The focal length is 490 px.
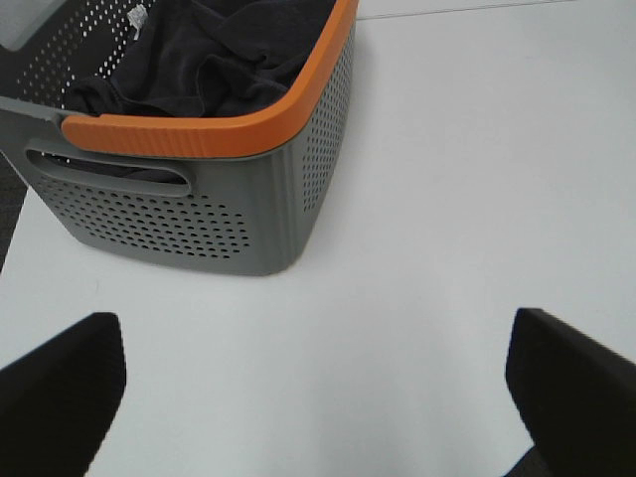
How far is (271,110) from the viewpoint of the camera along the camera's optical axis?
0.950 ft

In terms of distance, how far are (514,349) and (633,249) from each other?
0.408 meters

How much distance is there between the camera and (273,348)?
15.87 inches

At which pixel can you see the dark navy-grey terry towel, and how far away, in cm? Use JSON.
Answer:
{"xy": [214, 60], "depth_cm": 46.3}

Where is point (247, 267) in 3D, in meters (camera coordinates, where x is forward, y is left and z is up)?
(0.427, 0.059, -0.044)

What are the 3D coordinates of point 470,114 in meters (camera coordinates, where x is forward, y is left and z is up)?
(0.569, -0.179, 0.118)

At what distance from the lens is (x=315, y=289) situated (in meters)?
0.435

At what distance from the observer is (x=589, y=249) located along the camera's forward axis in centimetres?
45.0

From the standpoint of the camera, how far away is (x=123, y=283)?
17.56 inches

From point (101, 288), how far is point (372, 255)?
9.69 inches

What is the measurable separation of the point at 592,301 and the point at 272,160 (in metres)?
0.301

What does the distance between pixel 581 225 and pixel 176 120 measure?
1.258ft

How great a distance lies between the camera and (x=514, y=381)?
11.9cm

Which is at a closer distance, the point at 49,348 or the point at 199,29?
the point at 49,348

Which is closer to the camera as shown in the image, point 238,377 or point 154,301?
point 238,377

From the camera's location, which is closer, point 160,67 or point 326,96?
point 326,96

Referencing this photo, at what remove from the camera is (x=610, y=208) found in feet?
1.570

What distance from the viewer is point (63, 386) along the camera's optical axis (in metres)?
0.093
